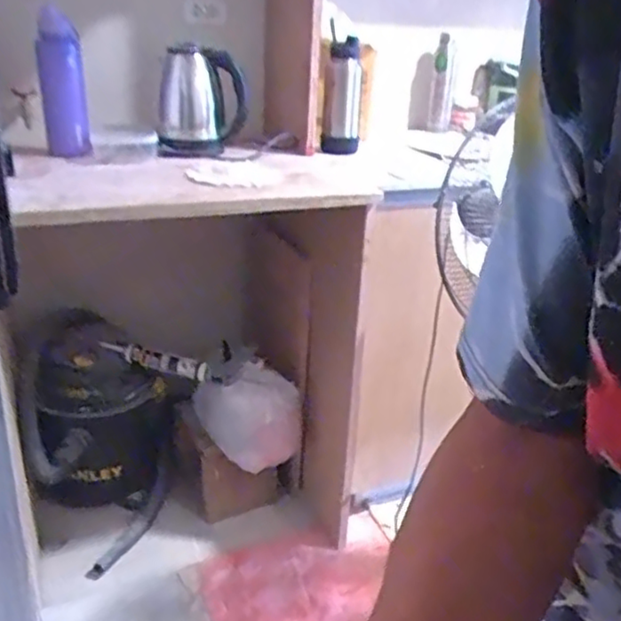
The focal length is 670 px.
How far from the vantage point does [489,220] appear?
107.7 cm

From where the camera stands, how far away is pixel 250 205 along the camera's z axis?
137.8 centimetres

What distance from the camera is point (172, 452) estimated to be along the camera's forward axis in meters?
2.039

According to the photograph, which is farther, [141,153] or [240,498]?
[240,498]

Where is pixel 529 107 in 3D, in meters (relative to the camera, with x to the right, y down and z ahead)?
(0.097, -0.089, 0.294)

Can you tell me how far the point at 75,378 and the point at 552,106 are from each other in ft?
5.686

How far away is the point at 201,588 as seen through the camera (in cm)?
168.1

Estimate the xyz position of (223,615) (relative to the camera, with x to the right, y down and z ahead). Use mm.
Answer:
(-209, 732, 1599)

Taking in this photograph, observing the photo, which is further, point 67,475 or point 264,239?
point 67,475

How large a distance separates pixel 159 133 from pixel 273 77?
380 millimetres

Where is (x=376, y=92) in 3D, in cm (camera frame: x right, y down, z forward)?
(17.9, -59.1, 181.4)

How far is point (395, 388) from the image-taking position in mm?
1890

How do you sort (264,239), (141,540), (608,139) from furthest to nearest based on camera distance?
(141,540) → (264,239) → (608,139)

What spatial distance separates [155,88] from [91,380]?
109.9 centimetres

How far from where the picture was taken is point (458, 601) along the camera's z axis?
0.326m

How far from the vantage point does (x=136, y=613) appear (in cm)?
158.2

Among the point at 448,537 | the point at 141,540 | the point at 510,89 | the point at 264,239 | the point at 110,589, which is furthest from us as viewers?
the point at 510,89

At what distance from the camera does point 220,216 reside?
139.5cm

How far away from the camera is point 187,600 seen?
1639 mm

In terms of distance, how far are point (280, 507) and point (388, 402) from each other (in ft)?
1.510

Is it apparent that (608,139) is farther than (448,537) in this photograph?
No

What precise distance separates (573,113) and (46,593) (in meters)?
1.752

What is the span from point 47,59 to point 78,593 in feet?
5.212
